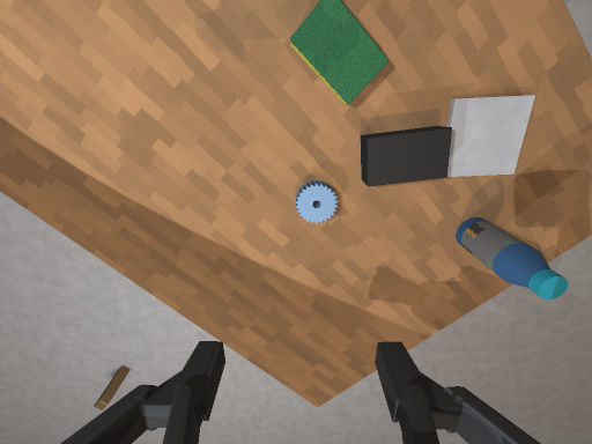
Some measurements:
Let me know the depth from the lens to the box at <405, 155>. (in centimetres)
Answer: 32.6
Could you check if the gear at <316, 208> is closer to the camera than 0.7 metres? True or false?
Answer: true
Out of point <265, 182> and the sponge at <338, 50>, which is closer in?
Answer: sponge at <338, 50>
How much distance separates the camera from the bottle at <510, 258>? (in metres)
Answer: 0.312
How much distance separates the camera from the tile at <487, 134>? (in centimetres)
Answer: 34.6
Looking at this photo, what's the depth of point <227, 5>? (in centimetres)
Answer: 29.9
